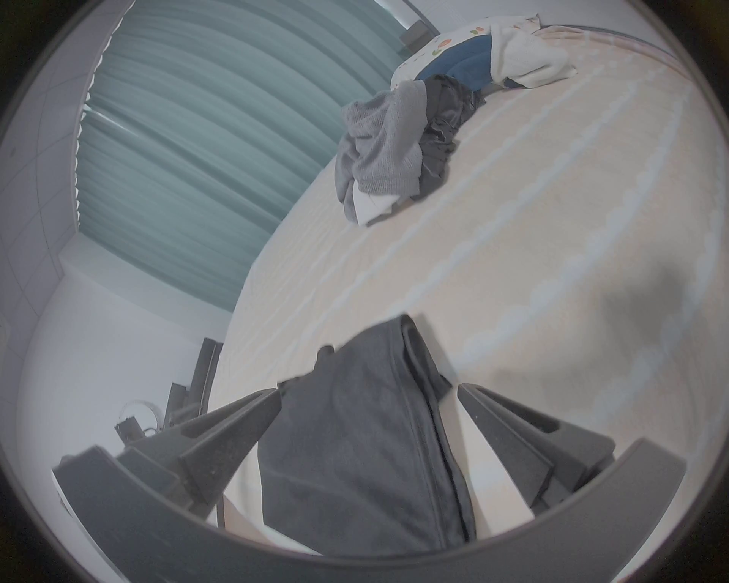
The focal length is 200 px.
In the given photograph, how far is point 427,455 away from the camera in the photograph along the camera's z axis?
10.3cm

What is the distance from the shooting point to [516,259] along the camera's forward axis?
0.126 meters

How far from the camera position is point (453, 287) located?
16.0 centimetres

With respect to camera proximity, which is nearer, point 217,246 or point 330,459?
point 330,459

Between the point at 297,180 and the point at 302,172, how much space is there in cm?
8.2

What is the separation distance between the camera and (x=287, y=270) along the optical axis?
564mm

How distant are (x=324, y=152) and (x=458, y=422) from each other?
1.574m

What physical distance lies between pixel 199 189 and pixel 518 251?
6.512 ft

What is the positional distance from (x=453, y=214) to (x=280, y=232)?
3.650 feet

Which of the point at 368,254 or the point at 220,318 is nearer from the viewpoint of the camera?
the point at 368,254

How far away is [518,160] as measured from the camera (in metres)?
0.148

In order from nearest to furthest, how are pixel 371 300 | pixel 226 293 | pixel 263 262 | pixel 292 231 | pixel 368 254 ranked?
pixel 371 300 → pixel 368 254 → pixel 292 231 → pixel 263 262 → pixel 226 293

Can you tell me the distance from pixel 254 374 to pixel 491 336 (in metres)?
0.509

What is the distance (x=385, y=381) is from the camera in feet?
0.491

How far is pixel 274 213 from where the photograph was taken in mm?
1500

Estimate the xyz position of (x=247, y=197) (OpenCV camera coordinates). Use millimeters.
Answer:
(-938, -764, 1349)

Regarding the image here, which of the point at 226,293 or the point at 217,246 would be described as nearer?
the point at 217,246

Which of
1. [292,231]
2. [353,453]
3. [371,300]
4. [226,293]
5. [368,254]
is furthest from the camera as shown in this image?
[226,293]

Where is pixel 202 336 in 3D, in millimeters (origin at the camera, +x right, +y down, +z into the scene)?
(-1969, 542, 1951)

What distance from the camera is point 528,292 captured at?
0.367 feet

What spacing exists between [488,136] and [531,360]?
27.6 cm

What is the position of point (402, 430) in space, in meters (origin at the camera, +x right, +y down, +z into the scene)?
(0.029, 0.102, 0.126)

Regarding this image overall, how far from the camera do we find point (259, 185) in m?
1.302
